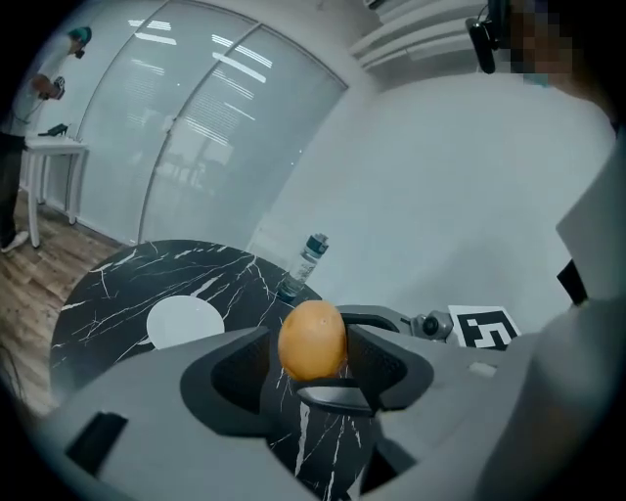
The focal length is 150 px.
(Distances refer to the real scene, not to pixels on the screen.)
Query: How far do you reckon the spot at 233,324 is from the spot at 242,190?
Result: 1186 millimetres.
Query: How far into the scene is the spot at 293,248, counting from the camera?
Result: 1158 millimetres.
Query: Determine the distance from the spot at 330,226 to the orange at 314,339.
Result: 944 millimetres.
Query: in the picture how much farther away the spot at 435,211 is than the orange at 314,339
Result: 412 millimetres.
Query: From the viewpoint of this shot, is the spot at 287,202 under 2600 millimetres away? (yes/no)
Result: Yes.
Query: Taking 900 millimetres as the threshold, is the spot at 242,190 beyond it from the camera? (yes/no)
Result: Yes.
